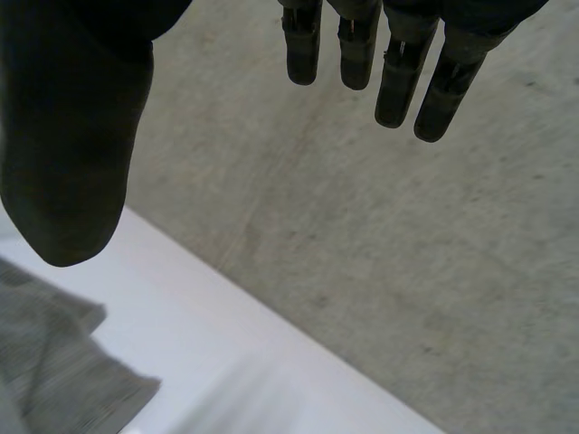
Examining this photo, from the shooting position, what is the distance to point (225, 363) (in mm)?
494

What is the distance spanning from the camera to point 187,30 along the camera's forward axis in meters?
0.734

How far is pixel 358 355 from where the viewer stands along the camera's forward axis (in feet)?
2.142

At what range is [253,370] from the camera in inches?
20.05

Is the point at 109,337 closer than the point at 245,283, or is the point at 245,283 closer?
the point at 109,337

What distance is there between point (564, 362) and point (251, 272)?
54.0cm

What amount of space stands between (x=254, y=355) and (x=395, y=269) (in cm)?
28.1

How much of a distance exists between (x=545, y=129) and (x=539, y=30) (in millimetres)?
154

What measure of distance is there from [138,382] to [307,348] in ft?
1.012

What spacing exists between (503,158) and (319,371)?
456 millimetres

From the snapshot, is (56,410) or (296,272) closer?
(56,410)

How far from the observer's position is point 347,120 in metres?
0.641

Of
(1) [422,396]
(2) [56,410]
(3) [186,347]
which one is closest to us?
(2) [56,410]

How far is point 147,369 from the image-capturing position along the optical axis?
0.428 m

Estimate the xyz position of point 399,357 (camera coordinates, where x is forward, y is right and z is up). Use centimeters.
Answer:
(63.1, 20.1, -25.6)

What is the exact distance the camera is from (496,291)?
578 mm

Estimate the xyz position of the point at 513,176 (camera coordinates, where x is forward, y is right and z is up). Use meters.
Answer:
(0.563, 0.362, 0.059)

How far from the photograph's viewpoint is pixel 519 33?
1.816 feet

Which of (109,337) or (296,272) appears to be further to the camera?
(296,272)

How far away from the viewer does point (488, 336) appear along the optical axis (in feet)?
1.919

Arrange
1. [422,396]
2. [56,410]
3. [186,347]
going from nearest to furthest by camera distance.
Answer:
1. [56,410]
2. [186,347]
3. [422,396]

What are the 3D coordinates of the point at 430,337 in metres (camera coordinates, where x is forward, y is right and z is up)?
(0.613, 0.249, -0.214)

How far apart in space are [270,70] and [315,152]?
183mm
